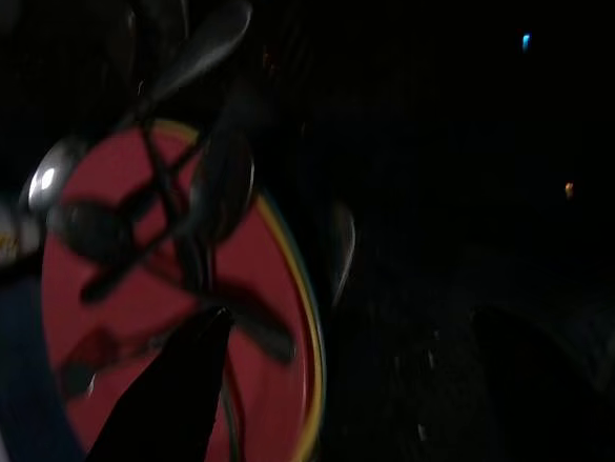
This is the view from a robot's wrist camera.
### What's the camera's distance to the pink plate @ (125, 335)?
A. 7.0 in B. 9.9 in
B

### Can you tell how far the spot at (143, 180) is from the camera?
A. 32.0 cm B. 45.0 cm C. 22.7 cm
C

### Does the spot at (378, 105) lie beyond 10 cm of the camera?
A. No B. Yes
B

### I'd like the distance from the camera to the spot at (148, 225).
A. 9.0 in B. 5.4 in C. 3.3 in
A

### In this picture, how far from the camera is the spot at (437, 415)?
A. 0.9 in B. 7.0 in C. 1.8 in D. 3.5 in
B

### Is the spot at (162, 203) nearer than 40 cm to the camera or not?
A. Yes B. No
A

